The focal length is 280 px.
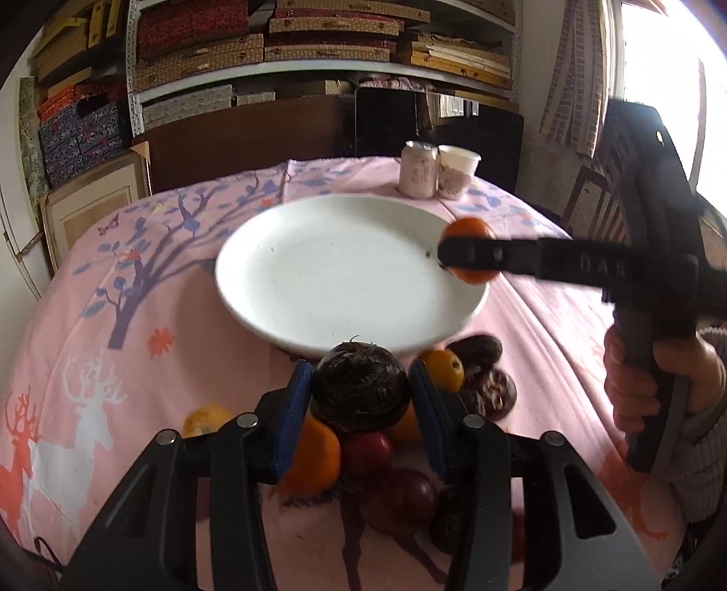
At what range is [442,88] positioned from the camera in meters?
1.071

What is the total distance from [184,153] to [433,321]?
113.7 centimetres

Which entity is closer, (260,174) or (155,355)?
(155,355)

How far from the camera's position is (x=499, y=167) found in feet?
4.084

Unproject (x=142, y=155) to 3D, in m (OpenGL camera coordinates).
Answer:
(-0.832, 0.553, -0.721)

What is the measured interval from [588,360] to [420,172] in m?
0.357

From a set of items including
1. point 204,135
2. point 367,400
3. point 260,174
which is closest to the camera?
point 367,400

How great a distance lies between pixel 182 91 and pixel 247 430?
4.141ft

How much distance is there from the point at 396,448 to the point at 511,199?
480mm

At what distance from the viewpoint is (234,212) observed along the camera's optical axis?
38.7cm

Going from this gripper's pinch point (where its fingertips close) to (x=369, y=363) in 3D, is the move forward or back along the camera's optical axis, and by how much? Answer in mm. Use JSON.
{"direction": "back", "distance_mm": 22}

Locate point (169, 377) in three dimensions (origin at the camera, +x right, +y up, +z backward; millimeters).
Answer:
(-151, -62, -178)

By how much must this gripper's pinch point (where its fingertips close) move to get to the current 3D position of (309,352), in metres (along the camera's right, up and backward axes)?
(-0.030, 0.003, -0.035)

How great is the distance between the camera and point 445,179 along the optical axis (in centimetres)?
42.6

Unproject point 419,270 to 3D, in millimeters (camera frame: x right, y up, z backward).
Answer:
(61, 29, -282)

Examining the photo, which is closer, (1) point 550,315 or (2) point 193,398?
(2) point 193,398

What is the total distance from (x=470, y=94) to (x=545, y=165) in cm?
56.0

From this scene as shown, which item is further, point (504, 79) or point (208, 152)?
point (504, 79)

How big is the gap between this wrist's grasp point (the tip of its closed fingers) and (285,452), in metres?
0.063

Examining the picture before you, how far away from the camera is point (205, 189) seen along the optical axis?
0.446 m

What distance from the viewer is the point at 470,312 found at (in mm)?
200

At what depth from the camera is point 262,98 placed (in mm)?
874

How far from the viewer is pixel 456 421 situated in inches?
3.08

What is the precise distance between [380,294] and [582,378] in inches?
8.16

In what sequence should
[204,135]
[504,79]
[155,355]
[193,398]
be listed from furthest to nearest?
[504,79]
[204,135]
[155,355]
[193,398]

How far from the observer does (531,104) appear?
1041mm

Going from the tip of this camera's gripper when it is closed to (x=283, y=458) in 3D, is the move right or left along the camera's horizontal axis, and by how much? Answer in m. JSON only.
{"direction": "left", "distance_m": 0.022}
